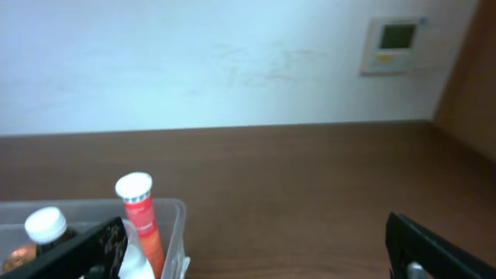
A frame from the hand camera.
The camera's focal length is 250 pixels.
How far are you from the round white lid located at (x=45, y=225)? Measure from the fingertips.
1: 161mm
2: 110mm
3: 344mm
4: 235mm
Answer:
4
